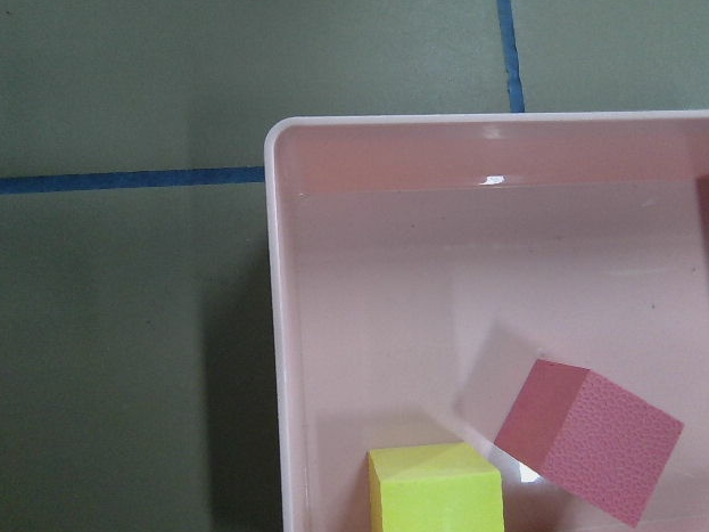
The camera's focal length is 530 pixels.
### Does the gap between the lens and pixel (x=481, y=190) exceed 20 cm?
Yes.

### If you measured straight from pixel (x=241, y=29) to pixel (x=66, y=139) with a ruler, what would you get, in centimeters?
About 13 cm.

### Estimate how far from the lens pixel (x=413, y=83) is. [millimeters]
About 355 mm.

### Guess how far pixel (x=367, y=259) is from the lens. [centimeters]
About 34 cm.

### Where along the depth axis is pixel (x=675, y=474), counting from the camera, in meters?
About 0.34 m.

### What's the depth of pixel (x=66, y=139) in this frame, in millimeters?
About 328 mm.

